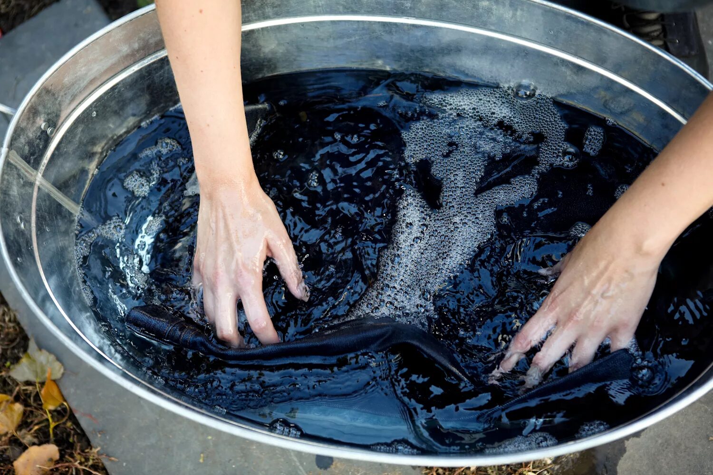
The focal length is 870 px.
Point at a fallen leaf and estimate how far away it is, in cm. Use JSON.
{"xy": [36, 365], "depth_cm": 125.3}
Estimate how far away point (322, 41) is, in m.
1.221
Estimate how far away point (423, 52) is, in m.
1.221
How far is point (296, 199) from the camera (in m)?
1.141
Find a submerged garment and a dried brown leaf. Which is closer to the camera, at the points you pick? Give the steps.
Submerged garment: pixel (379, 340), depth ~ 101.3 cm
Dried brown leaf: pixel (51, 394), depth ~ 123.2 cm
Depths: 101.3 < 123.2
Answer: submerged garment
